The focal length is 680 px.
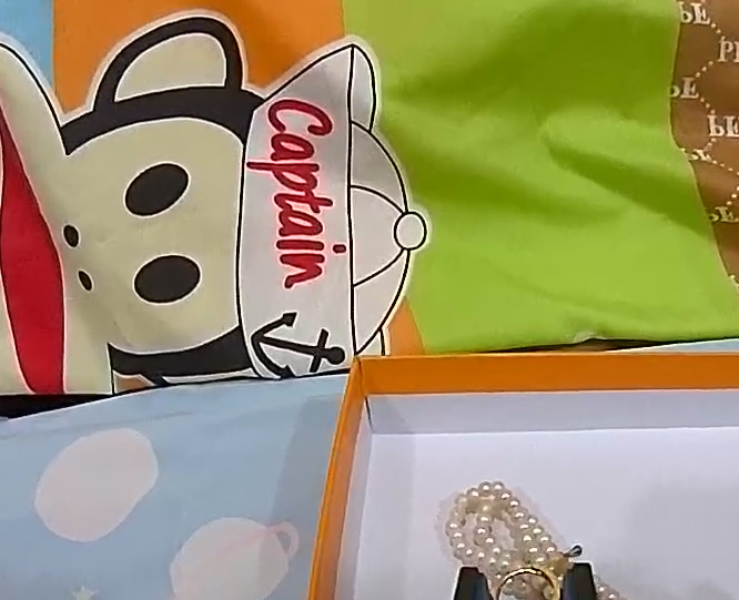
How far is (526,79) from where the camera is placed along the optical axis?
28.8 cm

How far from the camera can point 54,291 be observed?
28.2 centimetres

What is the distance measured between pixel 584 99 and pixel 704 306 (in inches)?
4.32

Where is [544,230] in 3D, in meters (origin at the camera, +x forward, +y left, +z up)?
(0.300, -0.077, 0.032)

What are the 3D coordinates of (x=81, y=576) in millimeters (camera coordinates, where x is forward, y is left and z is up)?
(181, 91, -77)

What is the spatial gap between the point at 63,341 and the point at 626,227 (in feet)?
0.843

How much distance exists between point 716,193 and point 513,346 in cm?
11.8

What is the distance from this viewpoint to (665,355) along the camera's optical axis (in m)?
0.193

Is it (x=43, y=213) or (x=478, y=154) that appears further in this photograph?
(x=478, y=154)

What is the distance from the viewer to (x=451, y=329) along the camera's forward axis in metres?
0.281

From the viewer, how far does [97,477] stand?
215 mm

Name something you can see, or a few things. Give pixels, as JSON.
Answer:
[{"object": "gold ring", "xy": [524, 593]}]

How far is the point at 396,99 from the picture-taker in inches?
11.27

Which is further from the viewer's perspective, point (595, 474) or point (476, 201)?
point (476, 201)

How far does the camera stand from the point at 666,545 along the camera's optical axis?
16.7 cm

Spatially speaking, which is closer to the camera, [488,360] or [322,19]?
[488,360]

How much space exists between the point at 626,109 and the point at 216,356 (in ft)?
0.690

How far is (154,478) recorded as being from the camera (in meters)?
0.212
